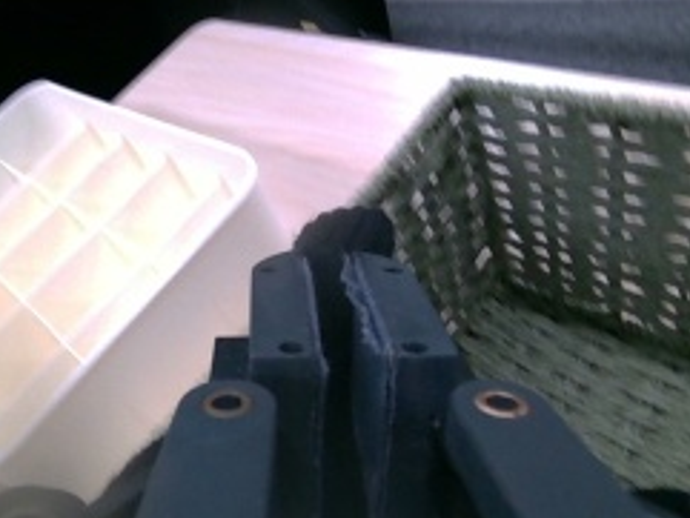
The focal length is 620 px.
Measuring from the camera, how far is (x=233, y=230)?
0.29 m

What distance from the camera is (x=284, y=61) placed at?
50.1 cm

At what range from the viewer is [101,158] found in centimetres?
41.7

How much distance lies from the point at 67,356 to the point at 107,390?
5.8 centimetres

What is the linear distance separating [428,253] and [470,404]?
17.2cm

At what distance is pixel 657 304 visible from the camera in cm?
24.8

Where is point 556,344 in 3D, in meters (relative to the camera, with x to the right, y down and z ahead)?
(0.088, 0.036, 0.272)

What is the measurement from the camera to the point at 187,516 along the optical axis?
0.05 meters

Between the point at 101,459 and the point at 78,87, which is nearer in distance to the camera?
the point at 101,459

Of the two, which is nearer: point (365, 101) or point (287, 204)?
point (287, 204)

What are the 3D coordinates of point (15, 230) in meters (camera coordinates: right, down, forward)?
(-0.239, -0.021, 0.426)

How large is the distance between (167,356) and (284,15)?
1.40 meters

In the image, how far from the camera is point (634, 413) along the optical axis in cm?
24.6

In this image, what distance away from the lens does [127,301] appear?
13.06 inches

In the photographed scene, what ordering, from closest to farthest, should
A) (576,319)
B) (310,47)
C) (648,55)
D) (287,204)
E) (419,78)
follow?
(576,319), (287,204), (419,78), (310,47), (648,55)

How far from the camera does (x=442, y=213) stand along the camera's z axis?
0.24 m

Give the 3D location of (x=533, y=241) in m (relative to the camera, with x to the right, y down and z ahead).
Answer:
(0.076, -0.007, 0.264)

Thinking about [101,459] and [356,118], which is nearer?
[101,459]

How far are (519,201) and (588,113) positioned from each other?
0.185ft

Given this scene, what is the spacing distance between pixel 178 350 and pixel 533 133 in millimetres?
185

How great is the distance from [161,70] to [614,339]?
466 millimetres

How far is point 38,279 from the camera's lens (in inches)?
15.38

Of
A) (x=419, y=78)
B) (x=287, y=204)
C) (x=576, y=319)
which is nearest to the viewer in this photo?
(x=576, y=319)
